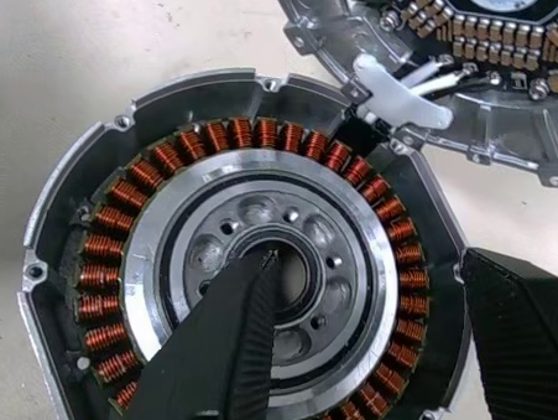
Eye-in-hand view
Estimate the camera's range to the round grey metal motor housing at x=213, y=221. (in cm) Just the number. 10.7
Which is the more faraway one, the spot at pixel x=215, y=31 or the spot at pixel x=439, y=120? spot at pixel x=215, y=31
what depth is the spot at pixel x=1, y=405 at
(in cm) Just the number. 10.7
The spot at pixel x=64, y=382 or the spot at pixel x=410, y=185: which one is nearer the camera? spot at pixel x=64, y=382
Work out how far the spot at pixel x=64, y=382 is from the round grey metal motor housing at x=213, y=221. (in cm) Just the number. 4.1
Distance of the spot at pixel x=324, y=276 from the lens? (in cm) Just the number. 10.9
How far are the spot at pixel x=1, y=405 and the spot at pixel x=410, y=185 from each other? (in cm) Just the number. 10.4
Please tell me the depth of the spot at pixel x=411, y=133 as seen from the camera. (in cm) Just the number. 11.3
